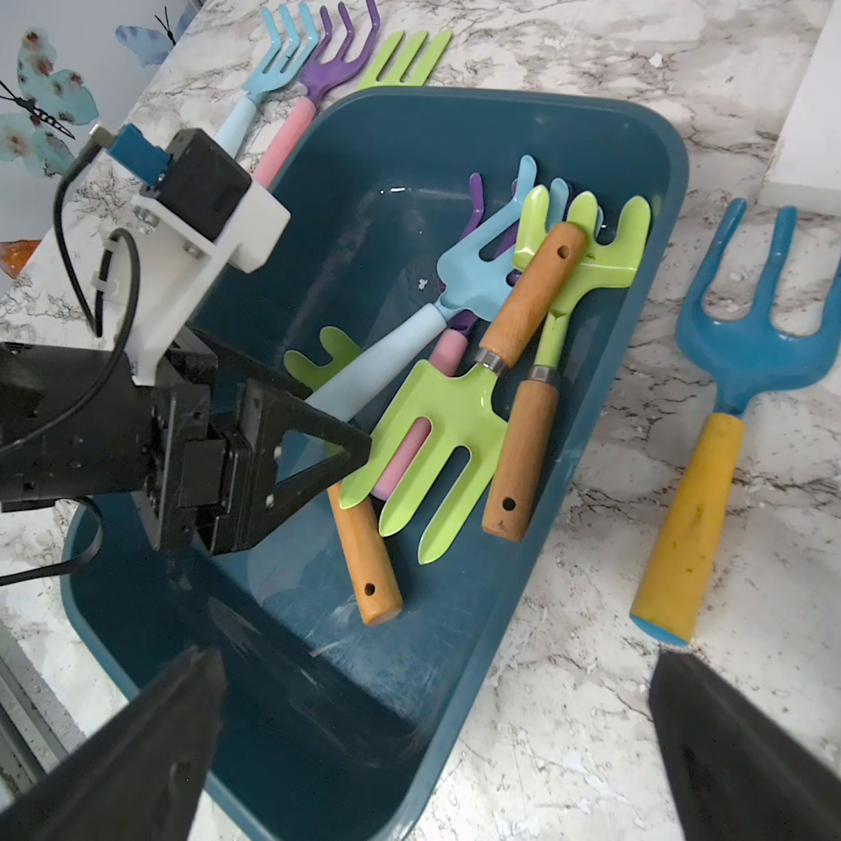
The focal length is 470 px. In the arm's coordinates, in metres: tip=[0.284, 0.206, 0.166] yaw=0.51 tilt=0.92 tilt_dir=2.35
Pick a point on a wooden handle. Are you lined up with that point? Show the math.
Wooden handle: at (553, 264)
Where the gripper would land if lowered vertically: (529, 658)
Error right in the picture ≈ 0.033 m
Error up in the picture ≈ 0.178 m
Picture right, in the arm's axes = (cos(yaw), sin(yaw)) = (cos(0.51), sin(0.51)) = (0.873, 0.488)
Picture up, in the arm's axes = (-sin(yaw), cos(yaw)) = (-0.488, 0.873)
Move = error right * picture right + error up * picture up = 0.033 * (0.873, 0.488) + 0.178 * (-0.488, 0.873) = (-0.058, 0.171) m
Goal = tip + move = (0.284, 0.206) + (-0.058, 0.171) = (0.226, 0.377) m
Length of the move = sqrt((-0.058)^2 + 0.171^2) = 0.181 m
Lined up (within 0.02 m)? 0.181 >= 0.02, so no
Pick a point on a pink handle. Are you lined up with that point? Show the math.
Pink handle: at (450, 348)
Where the gripper would land if lowered vertically: (529, 658)
Error right in the picture ≈ -0.026 m
Error up in the picture ≈ 0.145 m
Picture right, in the arm's axes = (cos(yaw), sin(yaw)) = (cos(0.51), sin(0.51)) = (0.873, 0.488)
Picture up, in the arm's axes = (-sin(yaw), cos(yaw)) = (-0.488, 0.873)
Move = error right * picture right + error up * picture up = -0.026 * (0.873, 0.488) + 0.145 * (-0.488, 0.873) = (-0.093, 0.114) m
Goal = tip + move = (0.284, 0.206) + (-0.093, 0.114) = (0.191, 0.320) m
Length of the move = sqrt((-0.093)^2 + 0.114^2) = 0.147 m
Lined up (within 0.02 m)? 0.147 >= 0.02, so no
